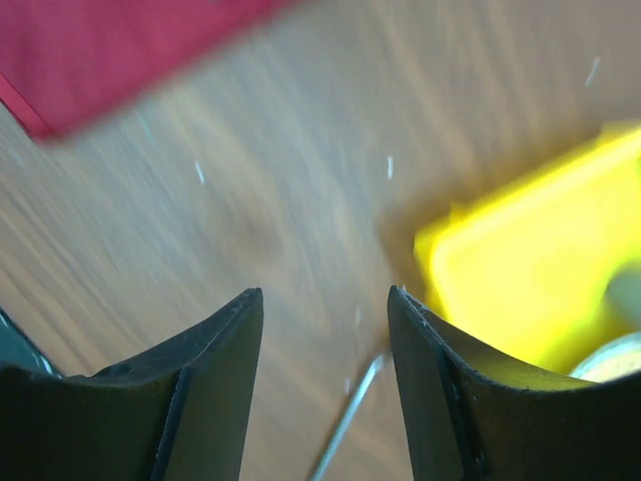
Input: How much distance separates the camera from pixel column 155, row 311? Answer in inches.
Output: Roughly 11.3 inches from the viewpoint.
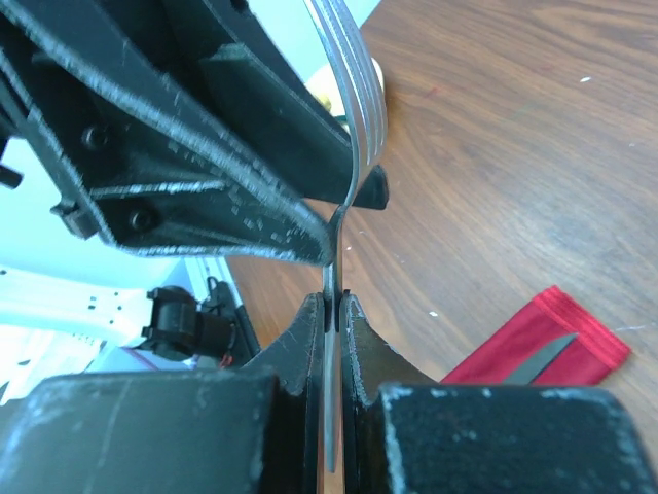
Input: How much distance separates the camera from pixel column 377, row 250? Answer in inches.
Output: Roughly 19.3 inches from the viewpoint.
